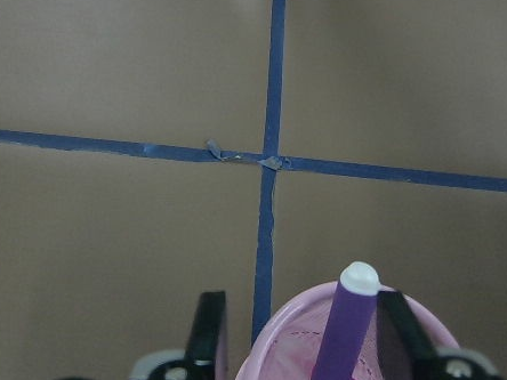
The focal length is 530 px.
I need to know whether the purple pen near 360,285 is less than 3 cm from the hand's fingertips. (Y/N)
N.

